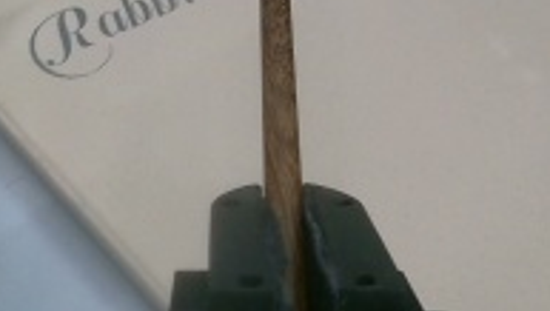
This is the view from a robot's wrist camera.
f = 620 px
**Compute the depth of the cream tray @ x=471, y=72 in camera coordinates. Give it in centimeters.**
28.7 centimeters

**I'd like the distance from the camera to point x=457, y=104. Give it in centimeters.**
27.1 centimeters

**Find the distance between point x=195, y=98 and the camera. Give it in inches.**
8.9 inches

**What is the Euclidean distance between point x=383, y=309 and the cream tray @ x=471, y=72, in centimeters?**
22.9 centimeters

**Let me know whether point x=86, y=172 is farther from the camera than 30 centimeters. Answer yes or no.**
no

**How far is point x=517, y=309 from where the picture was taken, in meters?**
0.214 meters

